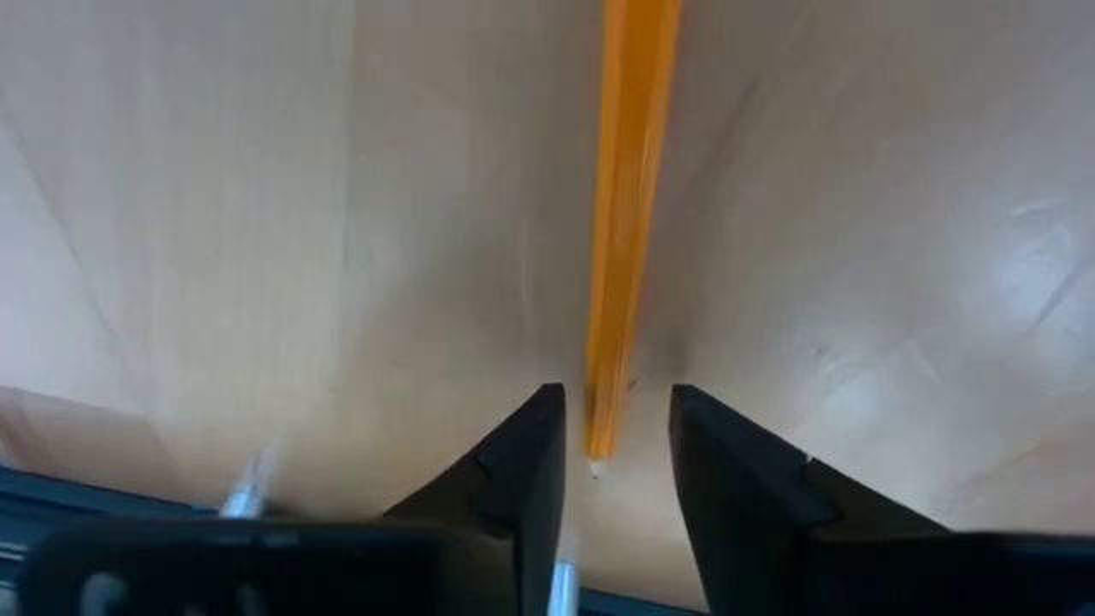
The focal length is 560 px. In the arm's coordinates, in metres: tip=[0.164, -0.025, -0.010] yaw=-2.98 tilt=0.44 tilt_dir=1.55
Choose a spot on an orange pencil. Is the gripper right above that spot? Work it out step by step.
Orange pencil: at (623, 206)
Where the gripper would land: (603, 406)
Gap right in the image: about 0.000 m
Gap up in the image: about 0.047 m
Image right, in the arm's axes = (cos(yaw), sin(yaw)) = (cos(-2.98), sin(-2.98)) = (-0.987, -0.161)
Image up, in the arm's axes = (-sin(yaw), cos(yaw)) = (0.161, -0.987)
Move = gap right * image right + gap up * image up = 0.000 * (-0.987, -0.161) + 0.047 * (0.161, -0.987) = (0.008, -0.046) m
Target = tip + move = (0.164, -0.025) + (0.008, -0.046) = (0.172, -0.071) m
Length of the move = sqrt(0.008^2 + (-0.046)^2) = 0.047 m
Lined up (within 0.02 m)? 0.047 >= 0.02, so no
